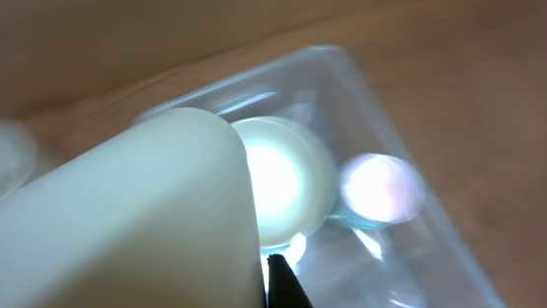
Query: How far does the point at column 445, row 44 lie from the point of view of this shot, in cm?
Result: 61.2
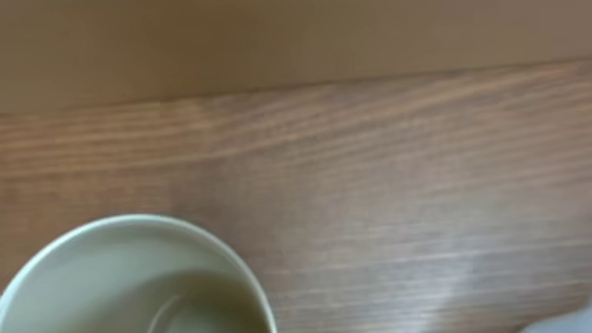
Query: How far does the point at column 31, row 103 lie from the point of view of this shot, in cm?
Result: 34.2
